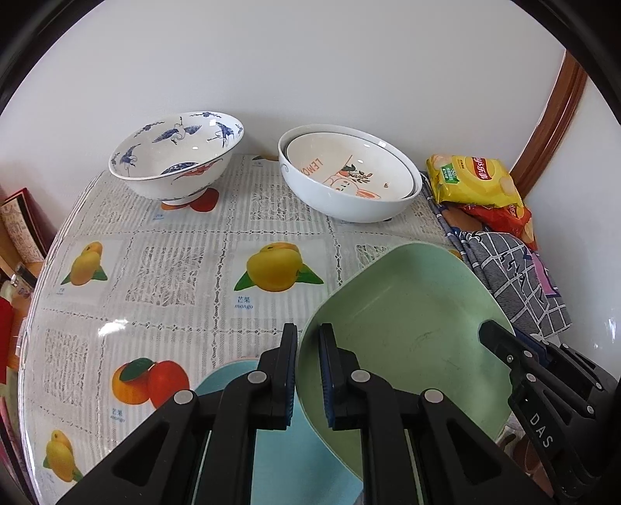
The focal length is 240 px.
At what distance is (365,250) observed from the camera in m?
0.27

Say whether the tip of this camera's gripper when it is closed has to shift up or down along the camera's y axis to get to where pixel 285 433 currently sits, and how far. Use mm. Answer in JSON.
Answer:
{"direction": "down", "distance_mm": 92}

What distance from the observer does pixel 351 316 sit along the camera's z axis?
13.7cm

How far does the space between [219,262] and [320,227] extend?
12.8 cm

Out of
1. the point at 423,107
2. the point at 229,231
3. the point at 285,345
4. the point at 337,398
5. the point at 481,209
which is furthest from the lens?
the point at 481,209

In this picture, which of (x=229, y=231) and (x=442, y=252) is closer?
(x=442, y=252)

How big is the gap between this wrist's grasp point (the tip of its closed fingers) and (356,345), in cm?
3.2

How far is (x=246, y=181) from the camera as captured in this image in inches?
12.61

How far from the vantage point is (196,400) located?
0.07 m

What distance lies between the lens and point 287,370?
0.275 feet

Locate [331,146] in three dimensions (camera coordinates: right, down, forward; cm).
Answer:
(4.0, -19.5, 34.0)

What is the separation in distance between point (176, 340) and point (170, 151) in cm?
27.9

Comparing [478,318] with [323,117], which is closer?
[478,318]

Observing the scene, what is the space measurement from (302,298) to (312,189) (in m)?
0.11

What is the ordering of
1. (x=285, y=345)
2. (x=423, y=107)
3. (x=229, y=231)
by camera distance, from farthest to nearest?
(x=423, y=107)
(x=229, y=231)
(x=285, y=345)

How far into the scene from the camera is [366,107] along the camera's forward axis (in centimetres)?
32.1

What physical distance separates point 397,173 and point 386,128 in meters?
0.12

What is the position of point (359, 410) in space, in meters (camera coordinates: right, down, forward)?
(0.018, 0.046, 0.068)

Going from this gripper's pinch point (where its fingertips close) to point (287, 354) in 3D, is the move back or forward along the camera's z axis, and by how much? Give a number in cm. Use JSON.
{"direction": "back", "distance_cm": 3.8}

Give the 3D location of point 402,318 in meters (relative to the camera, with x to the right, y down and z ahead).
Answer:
(0.064, 0.032, 0.148)

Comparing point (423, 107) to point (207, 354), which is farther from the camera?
point (423, 107)

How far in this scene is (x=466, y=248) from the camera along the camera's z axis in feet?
0.94

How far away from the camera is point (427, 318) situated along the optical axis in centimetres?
15.1

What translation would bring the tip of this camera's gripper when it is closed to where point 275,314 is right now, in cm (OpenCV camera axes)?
(-2.8, 0.6, 8.9)

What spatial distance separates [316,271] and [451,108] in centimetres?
41.1

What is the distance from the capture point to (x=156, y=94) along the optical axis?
0.789 feet

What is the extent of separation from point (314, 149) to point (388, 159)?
0.381ft
